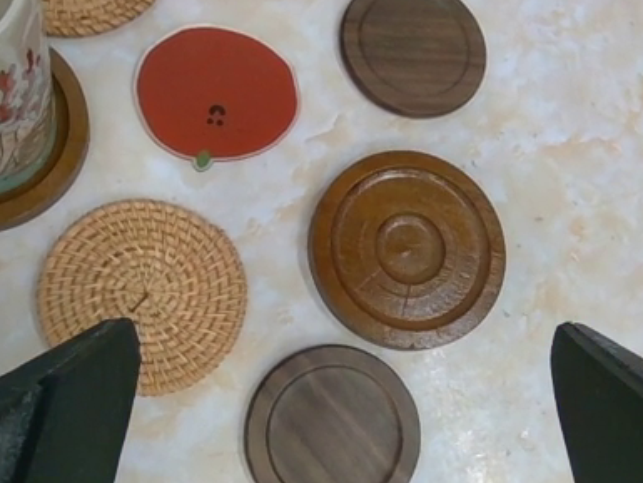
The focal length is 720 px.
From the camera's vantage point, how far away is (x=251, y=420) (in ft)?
1.16

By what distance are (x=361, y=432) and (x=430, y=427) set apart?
1.54 inches

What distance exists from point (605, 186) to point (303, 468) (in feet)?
0.81

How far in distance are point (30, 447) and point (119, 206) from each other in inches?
10.89

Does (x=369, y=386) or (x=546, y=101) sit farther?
(x=546, y=101)

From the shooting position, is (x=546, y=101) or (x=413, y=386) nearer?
(x=413, y=386)

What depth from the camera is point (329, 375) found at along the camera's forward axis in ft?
1.20

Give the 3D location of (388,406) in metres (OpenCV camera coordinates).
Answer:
(0.034, 0.085, 0.369)

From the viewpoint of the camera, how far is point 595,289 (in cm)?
41.7

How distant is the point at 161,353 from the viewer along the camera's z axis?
1.154ft

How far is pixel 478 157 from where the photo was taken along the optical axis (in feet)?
1.38

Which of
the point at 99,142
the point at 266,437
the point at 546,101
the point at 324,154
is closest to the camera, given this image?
the point at 266,437

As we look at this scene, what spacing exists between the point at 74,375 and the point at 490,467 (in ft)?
1.01

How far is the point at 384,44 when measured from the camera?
419 mm

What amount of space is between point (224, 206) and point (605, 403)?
0.937ft

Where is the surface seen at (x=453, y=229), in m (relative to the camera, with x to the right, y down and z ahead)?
(0.073, -0.006, 0.398)

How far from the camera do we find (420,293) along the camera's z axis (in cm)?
38.5

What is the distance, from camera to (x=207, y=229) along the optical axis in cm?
37.3

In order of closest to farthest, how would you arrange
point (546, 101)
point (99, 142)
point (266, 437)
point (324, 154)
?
point (266, 437)
point (99, 142)
point (324, 154)
point (546, 101)

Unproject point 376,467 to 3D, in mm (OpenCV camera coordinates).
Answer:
(28, 113, 361)

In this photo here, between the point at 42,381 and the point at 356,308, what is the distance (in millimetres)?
275

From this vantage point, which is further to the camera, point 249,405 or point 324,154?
point 324,154

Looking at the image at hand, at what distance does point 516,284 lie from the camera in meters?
0.41
